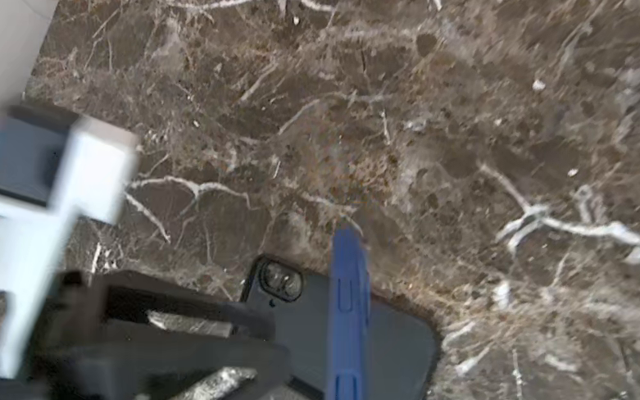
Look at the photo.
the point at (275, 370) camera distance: 24.8 cm
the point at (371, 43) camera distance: 40.6 cm
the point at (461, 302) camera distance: 32.8 cm
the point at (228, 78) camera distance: 47.9 cm
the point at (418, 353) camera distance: 33.3 cm
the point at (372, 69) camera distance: 40.0 cm
